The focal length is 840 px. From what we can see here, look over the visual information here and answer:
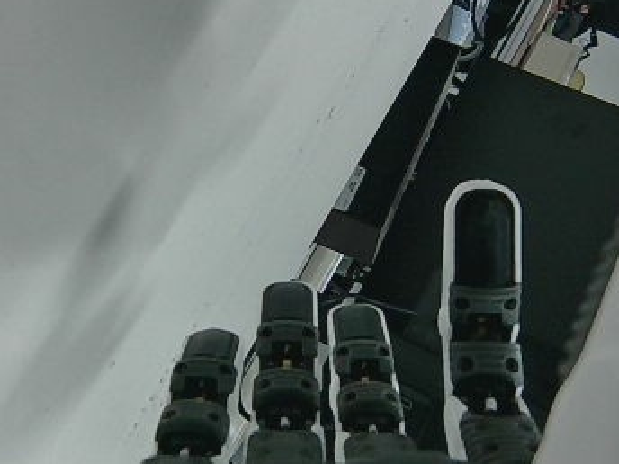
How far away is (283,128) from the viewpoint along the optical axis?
1.129 ft

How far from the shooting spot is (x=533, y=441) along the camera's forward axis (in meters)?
0.200

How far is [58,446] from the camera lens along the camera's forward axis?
0.904 feet

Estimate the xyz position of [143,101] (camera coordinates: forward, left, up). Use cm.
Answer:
(21.6, 4.3, 3.4)

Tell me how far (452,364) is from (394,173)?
21.55 inches

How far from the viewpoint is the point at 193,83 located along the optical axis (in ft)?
0.790

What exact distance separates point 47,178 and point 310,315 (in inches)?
3.59

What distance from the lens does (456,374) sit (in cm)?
22.9

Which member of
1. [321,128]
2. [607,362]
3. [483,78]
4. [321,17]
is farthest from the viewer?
[483,78]

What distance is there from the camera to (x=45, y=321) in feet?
0.734

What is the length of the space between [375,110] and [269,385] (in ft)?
1.021

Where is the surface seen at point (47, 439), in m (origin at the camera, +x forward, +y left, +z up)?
(0.262, 0.083, -0.066)

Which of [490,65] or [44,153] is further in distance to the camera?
[490,65]

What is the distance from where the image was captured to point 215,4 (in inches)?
9.03

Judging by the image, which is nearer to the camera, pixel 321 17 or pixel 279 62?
pixel 279 62

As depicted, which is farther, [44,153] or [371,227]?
[371,227]

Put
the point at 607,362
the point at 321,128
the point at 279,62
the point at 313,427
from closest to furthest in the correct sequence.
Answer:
the point at 607,362, the point at 313,427, the point at 279,62, the point at 321,128

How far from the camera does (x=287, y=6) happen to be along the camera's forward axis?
283 mm

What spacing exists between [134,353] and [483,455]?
5.80 inches

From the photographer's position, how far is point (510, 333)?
0.234 meters

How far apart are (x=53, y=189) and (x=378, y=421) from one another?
102 millimetres

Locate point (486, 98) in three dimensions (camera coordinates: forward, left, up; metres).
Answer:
(0.717, -0.151, 0.115)

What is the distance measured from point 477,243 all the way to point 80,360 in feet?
0.413
